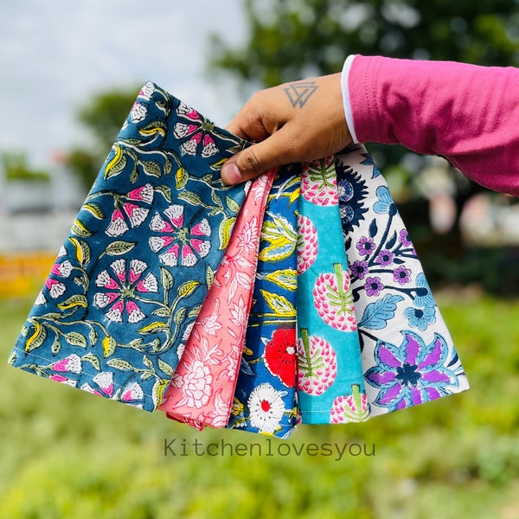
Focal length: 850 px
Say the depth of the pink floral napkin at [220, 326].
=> About 67.5cm
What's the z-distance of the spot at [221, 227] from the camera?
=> About 68.2cm
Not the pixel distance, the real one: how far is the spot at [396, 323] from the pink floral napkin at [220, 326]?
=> About 14.2cm
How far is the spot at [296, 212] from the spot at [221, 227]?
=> About 6.1cm
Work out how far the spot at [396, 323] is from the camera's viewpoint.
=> About 68.4cm
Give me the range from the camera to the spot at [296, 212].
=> About 68.5cm
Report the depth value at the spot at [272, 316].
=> About 67.6cm
